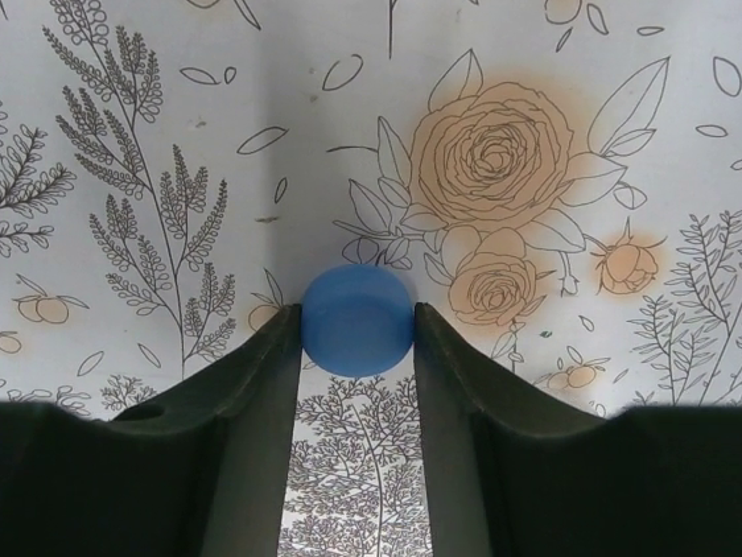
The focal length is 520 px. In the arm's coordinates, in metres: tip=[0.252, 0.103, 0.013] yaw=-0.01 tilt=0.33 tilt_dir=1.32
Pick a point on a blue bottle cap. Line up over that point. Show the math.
Blue bottle cap: pixel (358, 324)
Spot straight below the gripper: (357, 315)
Offset right in the image ≈ 0.000 m
Offset up in the image ≈ 0.006 m
Image right, in the arm's axes = (cos(yaw), sin(yaw)) = (cos(-0.01), sin(-0.01)) = (1.000, -0.010)
Image up, in the arm's axes = (-sin(yaw), cos(yaw)) = (0.010, 1.000)
Move = offset right * image right + offset up * image up = 0.000 * (1.000, -0.010) + 0.006 * (0.010, 1.000) = (0.000, 0.006) m
Target = tip + move = (0.252, 0.103) + (0.000, 0.006) = (0.252, 0.109) m
Length of the move = sqrt(0.000^2 + 0.006^2) = 0.006 m
Lined up to begin with (within 0.02 m)? 0.006 < 0.02, so yes
